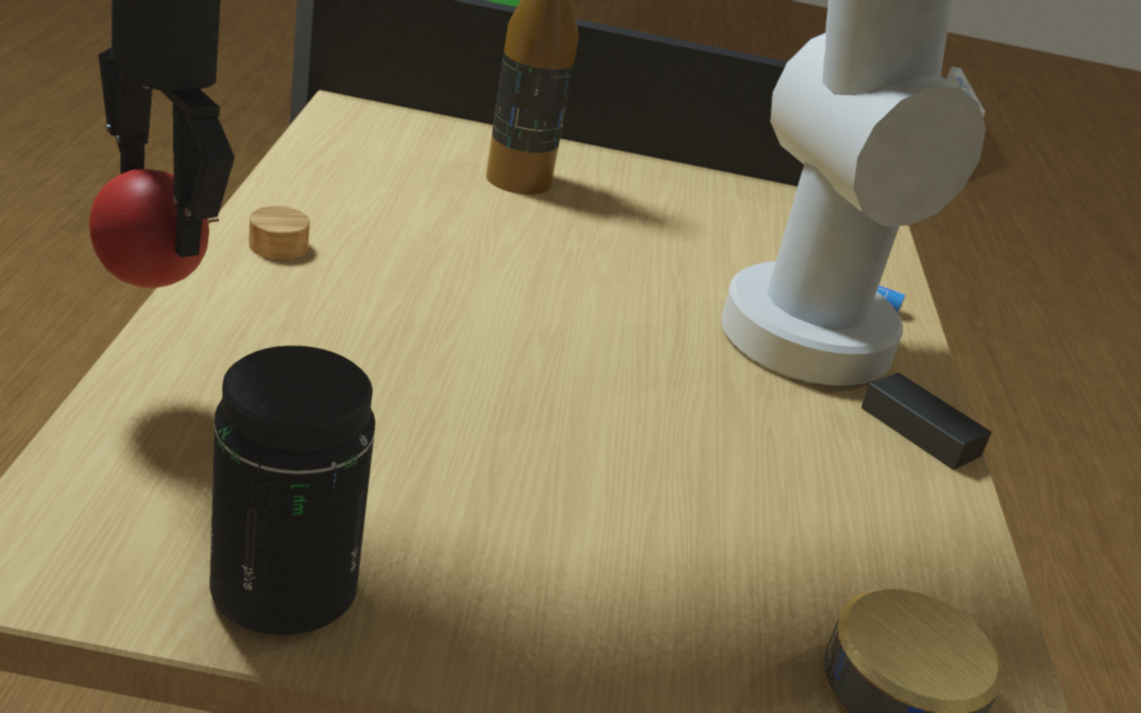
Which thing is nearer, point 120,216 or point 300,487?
point 300,487

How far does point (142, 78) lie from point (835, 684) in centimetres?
46.6

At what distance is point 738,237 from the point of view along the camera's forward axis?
43.00 inches

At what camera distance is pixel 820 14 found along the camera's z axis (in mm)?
4889

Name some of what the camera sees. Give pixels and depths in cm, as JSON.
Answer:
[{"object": "box", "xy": [926, 421], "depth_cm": 84.2}, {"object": "cylinder", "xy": [279, 233], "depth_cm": 90.5}]

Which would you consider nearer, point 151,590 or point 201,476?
point 151,590

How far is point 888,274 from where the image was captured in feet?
3.55

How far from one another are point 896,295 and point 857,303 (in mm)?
126

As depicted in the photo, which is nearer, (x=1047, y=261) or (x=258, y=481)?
(x=258, y=481)

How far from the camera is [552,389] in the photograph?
834 millimetres

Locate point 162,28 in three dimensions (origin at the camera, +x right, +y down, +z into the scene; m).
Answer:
(-0.202, -0.162, 0.616)

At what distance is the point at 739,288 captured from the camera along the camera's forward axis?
36.65 inches

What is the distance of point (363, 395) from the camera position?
0.57 m

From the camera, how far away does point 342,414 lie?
550 millimetres

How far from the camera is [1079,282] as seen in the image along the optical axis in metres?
3.11

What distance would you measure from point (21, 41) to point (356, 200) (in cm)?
263.6

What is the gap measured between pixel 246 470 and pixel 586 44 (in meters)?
0.72

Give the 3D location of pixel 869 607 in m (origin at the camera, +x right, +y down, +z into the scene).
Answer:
(0.155, 0.130, 0.646)
